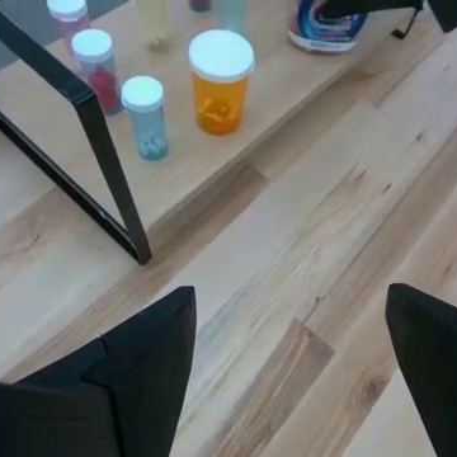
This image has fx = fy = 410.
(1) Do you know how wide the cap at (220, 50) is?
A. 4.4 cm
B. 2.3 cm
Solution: A
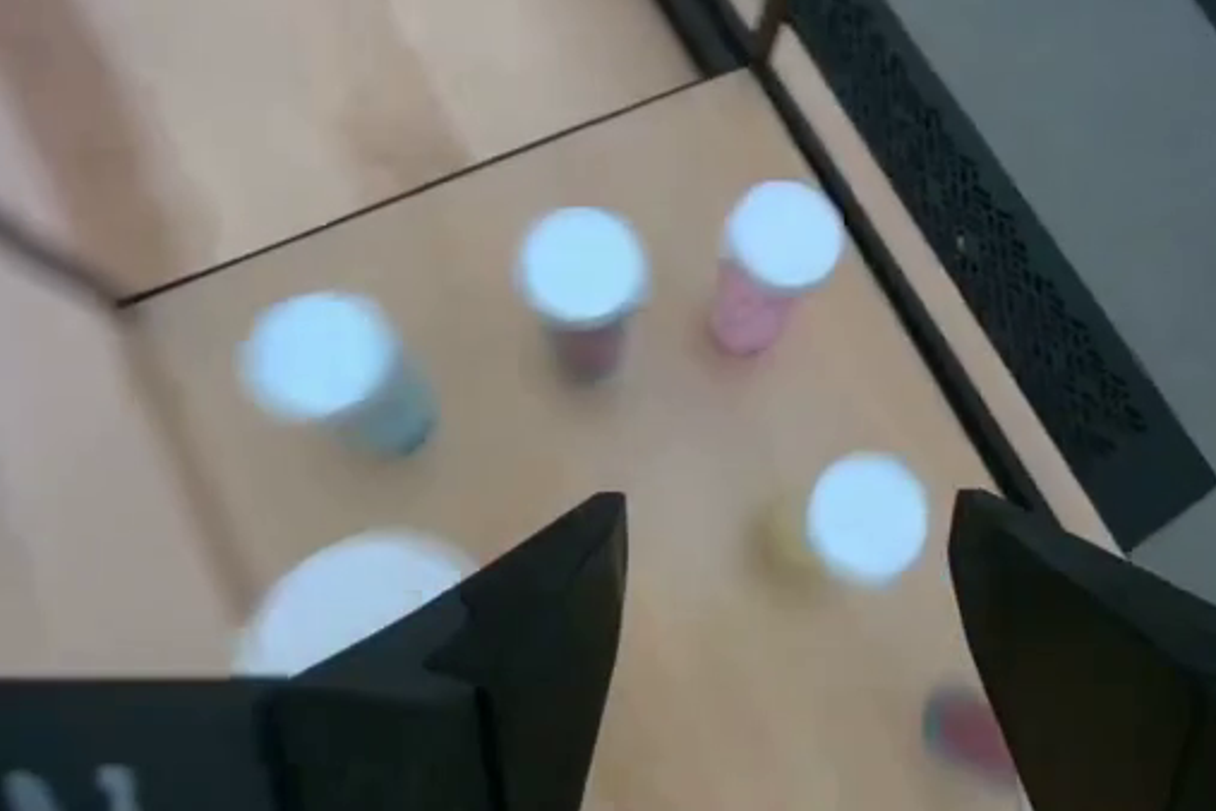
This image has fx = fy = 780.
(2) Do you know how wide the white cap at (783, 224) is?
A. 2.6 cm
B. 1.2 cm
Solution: A
